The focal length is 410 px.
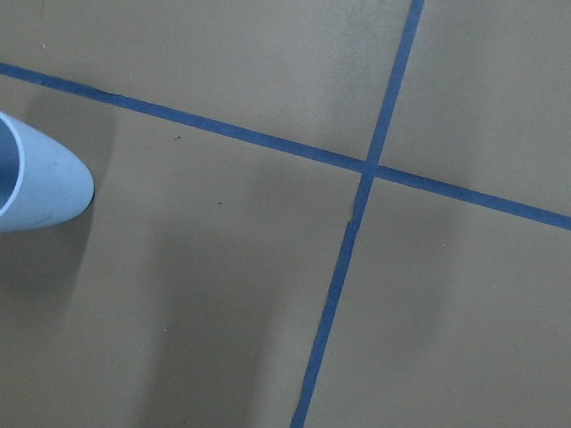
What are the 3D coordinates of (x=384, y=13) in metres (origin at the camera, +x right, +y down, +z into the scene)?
(0.081, -0.165, 0.342)

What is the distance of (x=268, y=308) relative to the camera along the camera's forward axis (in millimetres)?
334

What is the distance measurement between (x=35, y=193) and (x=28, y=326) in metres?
0.139

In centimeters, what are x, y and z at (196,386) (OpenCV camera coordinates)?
(-7.3, 14.1, 33.3)

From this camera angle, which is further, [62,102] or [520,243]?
[62,102]

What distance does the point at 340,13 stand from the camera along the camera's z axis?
0.343 metres

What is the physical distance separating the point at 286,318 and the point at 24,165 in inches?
8.39

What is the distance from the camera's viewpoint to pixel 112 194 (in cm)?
34.4

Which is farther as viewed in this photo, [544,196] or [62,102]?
[62,102]

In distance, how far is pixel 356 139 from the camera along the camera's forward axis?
33.7cm

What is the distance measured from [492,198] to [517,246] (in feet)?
0.141

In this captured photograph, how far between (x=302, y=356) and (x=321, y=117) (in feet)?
0.638

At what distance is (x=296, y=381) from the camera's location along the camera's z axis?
0.330 m

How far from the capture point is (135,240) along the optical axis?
34.1cm

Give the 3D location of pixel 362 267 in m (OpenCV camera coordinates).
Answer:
(0.061, 0.045, 0.332)

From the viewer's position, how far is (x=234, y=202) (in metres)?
0.339

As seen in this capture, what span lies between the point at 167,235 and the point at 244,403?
0.489 ft

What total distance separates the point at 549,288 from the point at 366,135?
18.8 cm

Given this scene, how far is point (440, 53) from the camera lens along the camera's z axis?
13.30 inches

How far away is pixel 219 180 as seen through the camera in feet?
1.117
